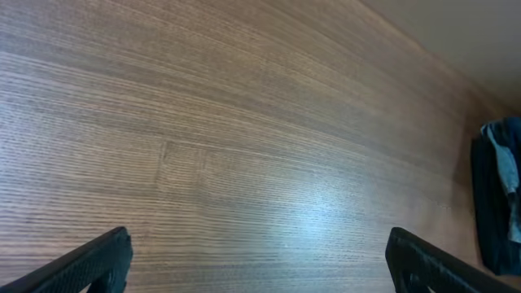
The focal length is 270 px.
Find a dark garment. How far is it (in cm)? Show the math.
Location: (500, 249)
Edge pixels: (477, 138), (505, 274)
Size in pixels = √((505 - 477)² + (274 - 138)²) = 139 px
True size ≈ 25.5 cm
Depth = focal length · true size / size in pixels = 270 · 25.5 / 139 = 49.5 cm
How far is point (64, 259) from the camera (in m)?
0.068
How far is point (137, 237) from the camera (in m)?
0.209
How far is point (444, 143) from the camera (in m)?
0.484
